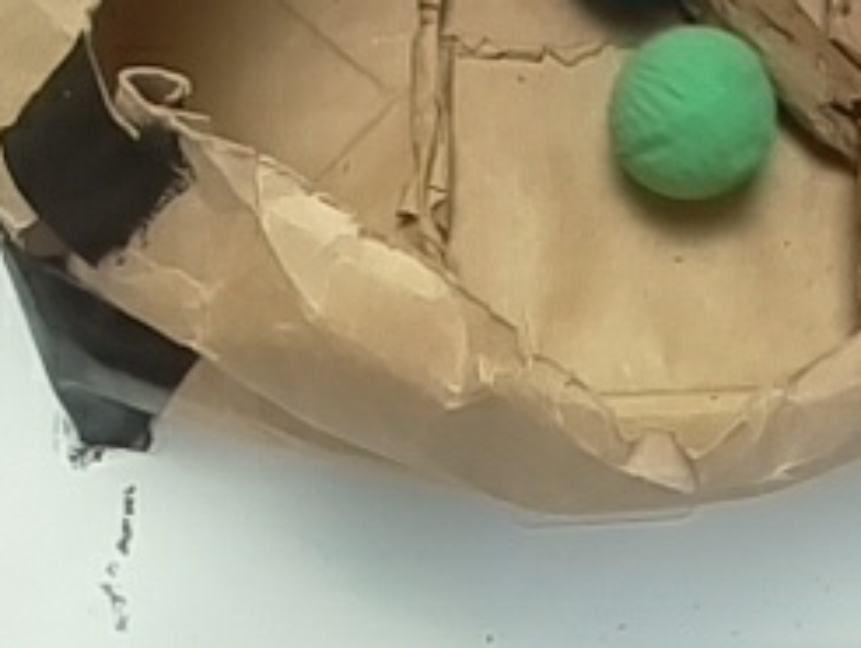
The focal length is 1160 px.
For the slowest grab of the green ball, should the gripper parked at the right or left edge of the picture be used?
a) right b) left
b) left

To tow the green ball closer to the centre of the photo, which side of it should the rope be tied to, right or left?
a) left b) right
a) left

